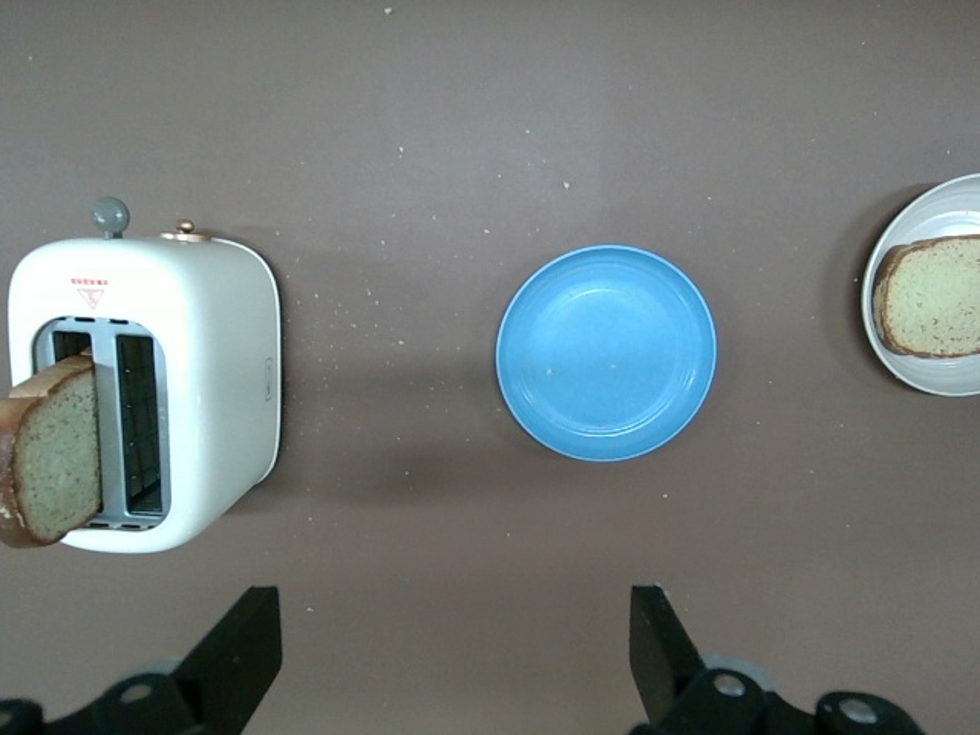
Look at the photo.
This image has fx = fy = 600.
1. sideways and vertical correction to aim the gripper at the blue plate seen at (607, 348)? A rough figure will do.
11 centimetres to the right and 5 centimetres up in the tool frame.
2. Horizontal and vertical move so the jaws point at the toaster seen at (175, 310)? A rough figure will do.
Roughly 20 centimetres to the left and 8 centimetres up.
3. By how much should the gripper move forward to bring its tips level with the toaster seen at (175, 310)? A rough figure will do.
It's 23 centimetres.
4. For the tan bread slice seen at (49, 421), what's the left/right correction for the gripper? A rough figure will do.
Roughly 26 centimetres to the left.
5. Along the viewing direction, how far away is the blue plate seen at (607, 348)? A rough figure will do.
The camera is 55 centimetres from the blue plate seen at (607, 348).
